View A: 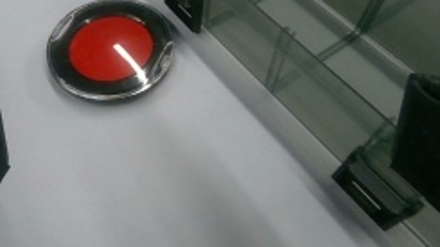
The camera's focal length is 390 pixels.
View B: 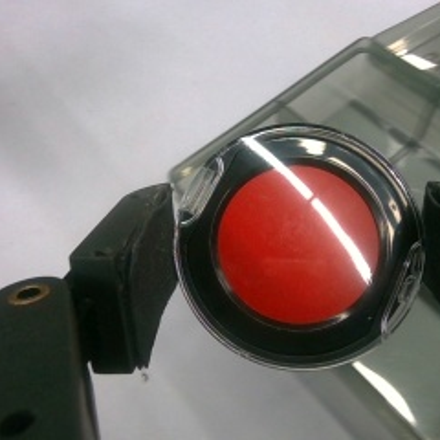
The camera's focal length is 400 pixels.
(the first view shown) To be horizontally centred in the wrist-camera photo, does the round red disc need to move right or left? Right
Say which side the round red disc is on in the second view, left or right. Right
